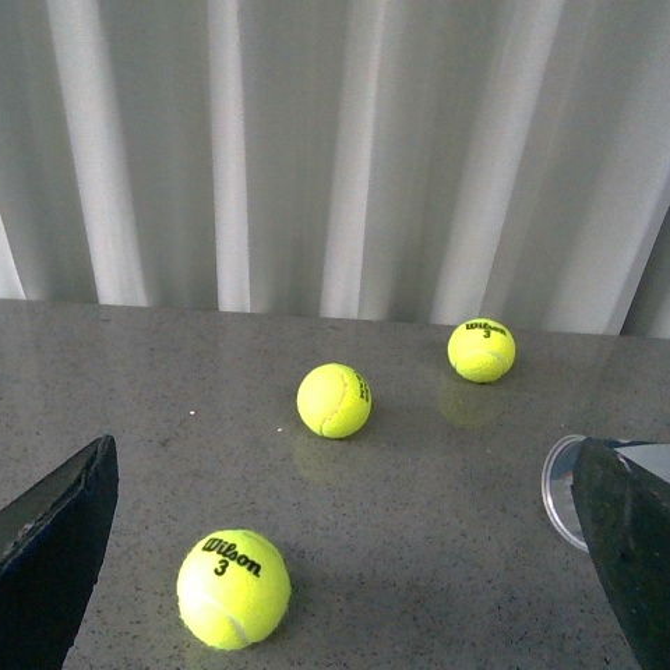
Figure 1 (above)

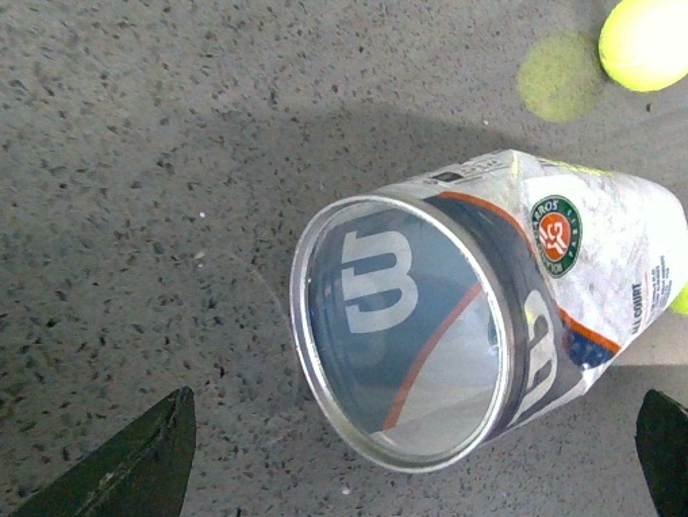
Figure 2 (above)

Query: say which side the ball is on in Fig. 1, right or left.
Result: Left.
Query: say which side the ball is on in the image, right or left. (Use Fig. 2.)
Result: Right.
